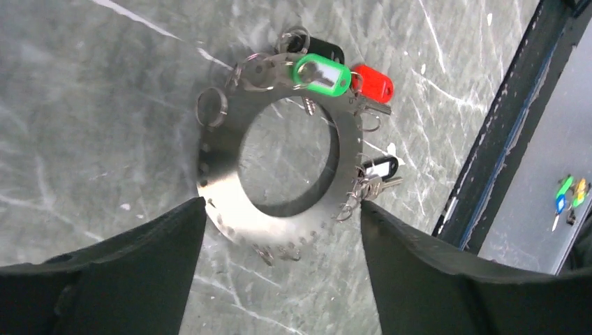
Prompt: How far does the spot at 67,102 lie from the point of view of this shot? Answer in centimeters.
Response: 14.9

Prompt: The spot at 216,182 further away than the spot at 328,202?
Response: no

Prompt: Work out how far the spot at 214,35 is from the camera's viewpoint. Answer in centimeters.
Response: 17.6

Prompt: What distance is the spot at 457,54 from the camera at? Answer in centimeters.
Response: 29.3

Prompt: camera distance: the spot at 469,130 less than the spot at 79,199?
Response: no

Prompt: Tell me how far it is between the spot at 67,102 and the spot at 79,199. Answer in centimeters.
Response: 5.2

